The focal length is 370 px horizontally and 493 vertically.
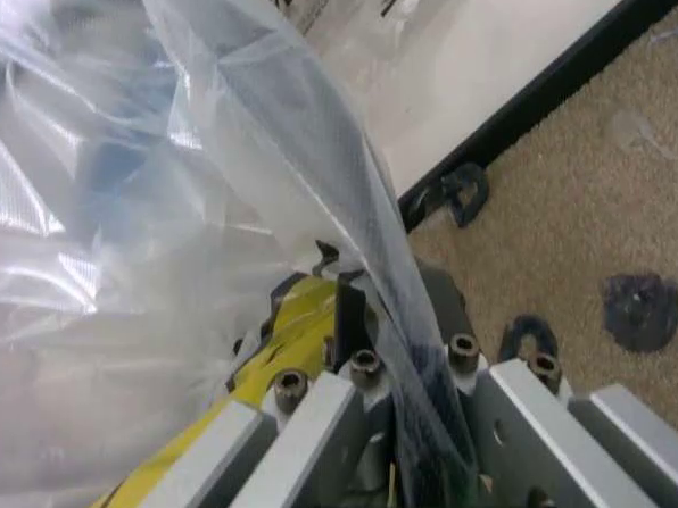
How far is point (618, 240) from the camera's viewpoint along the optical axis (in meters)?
0.379

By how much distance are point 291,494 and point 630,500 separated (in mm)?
53

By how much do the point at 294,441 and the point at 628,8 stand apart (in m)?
0.565

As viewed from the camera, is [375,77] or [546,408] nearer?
[546,408]

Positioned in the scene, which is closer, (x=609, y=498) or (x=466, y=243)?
(x=609, y=498)

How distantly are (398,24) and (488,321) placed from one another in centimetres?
27.2

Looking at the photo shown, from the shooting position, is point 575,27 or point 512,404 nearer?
point 512,404

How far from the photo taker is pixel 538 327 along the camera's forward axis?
0.398 metres

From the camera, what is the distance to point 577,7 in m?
0.429

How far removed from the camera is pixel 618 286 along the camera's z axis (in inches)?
14.35

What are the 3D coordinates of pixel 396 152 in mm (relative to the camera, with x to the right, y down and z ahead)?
(77, -102, 497)

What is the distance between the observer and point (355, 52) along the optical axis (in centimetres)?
38.6

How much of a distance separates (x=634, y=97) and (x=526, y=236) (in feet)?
0.548

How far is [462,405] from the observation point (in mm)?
90

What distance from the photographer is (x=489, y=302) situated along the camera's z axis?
0.444 m

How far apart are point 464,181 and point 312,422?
47.1 cm

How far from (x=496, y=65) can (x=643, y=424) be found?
457 mm

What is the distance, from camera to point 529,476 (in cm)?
7.1

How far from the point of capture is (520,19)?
42.4cm

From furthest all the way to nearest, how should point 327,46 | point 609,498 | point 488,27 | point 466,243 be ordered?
point 466,243, point 488,27, point 327,46, point 609,498

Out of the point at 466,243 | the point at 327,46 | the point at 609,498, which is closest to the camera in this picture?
the point at 609,498

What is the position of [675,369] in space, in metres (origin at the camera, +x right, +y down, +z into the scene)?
(0.297, 0.077, 0.317)

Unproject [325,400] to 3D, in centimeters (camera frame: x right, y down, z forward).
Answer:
(-0.3, 2.3, 7.8)
